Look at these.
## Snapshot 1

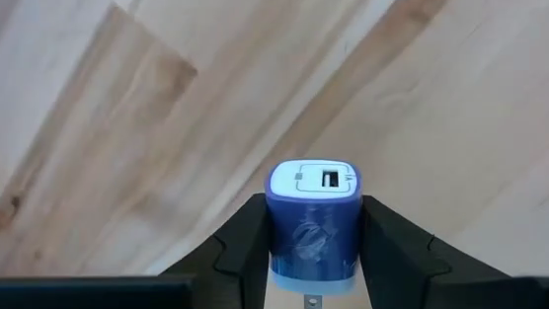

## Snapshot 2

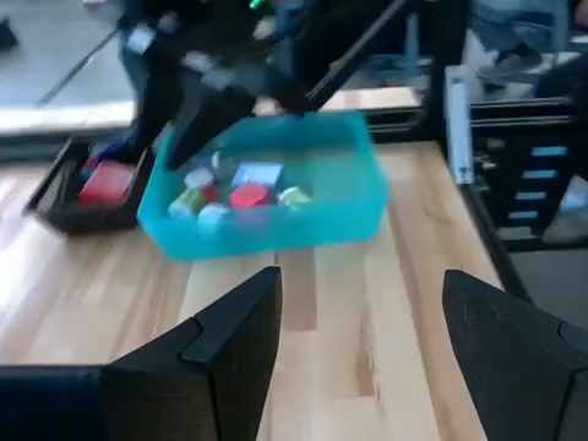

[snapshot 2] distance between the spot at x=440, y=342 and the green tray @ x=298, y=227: 0.178 metres.
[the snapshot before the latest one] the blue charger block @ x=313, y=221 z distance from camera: 0.088 metres.
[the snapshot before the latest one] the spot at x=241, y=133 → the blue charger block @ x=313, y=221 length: 0.070 metres.
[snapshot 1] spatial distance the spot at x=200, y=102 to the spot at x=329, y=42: 0.062 metres.
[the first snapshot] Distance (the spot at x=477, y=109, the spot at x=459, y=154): 0.022 metres.
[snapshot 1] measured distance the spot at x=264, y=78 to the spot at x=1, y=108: 0.120 metres.
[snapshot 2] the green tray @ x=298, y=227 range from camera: 0.417 metres.
